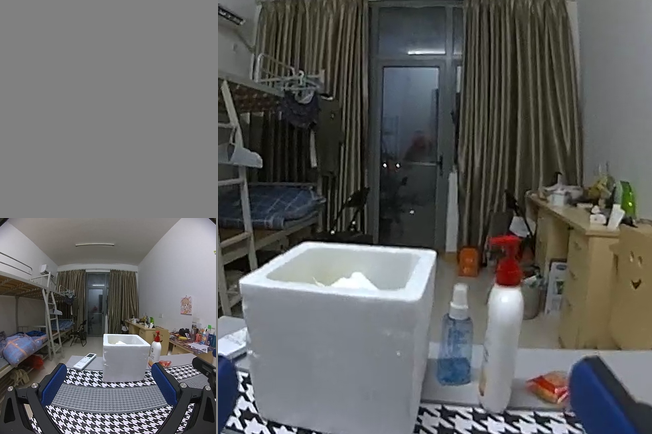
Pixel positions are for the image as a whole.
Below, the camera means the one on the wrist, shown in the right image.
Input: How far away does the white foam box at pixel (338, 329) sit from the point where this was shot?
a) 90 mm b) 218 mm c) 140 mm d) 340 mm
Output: d) 340 mm
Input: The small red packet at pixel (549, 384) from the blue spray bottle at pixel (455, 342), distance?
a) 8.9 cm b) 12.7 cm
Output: b) 12.7 cm
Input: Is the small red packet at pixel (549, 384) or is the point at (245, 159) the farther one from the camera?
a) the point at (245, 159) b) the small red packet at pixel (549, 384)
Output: a) the point at (245, 159)
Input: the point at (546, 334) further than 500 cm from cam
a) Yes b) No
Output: b) No
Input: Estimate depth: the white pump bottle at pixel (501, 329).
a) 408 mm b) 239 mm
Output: a) 408 mm
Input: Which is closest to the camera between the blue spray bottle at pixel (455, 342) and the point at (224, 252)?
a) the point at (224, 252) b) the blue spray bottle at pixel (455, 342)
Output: b) the blue spray bottle at pixel (455, 342)
